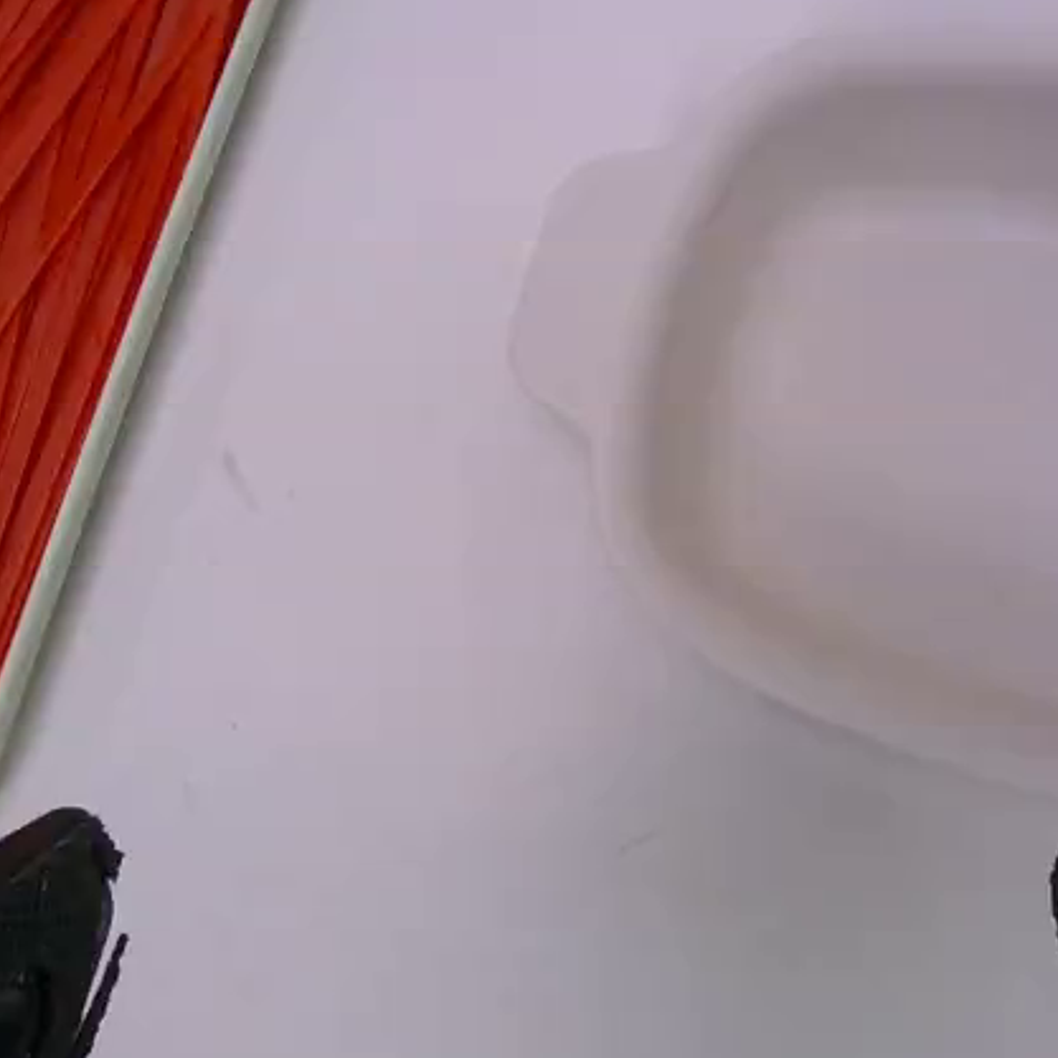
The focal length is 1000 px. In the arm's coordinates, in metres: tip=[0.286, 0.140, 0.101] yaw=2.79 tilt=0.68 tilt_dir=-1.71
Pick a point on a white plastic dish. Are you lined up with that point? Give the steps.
White plastic dish: at (985, 437)
Going straight down, the gripper lands at: (692, 770)
Offset right in the image ~ 0.070 m
Offset up in the image ~ 0.074 m
Image right, in the arm's axes = (cos(yaw), sin(yaw)) = (cos(2.79), sin(2.79)) = (-0.939, 0.344)
Image up, in the arm's axes = (-sin(yaw), cos(yaw)) = (-0.344, -0.939)
Move = offset right * image right + offset up * image up = 0.070 * (-0.939, 0.344) + 0.074 * (-0.344, -0.939) = (-0.091, -0.045) m
New position = tip + move = (0.286, 0.140) + (-0.091, -0.045) = (0.195, 0.095) m
Distance to move = sqrt((-0.091)**2 + (-0.045)**2) = 0.102 m
Lined up (within 0.02 m)? 0.102 >= 0.02, so no
